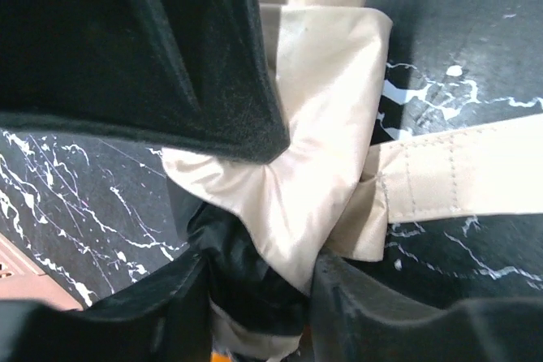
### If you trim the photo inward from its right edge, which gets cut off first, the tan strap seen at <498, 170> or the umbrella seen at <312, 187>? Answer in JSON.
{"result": "the tan strap"}

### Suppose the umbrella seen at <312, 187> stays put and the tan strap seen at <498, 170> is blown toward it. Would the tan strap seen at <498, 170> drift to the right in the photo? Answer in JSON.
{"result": "no"}

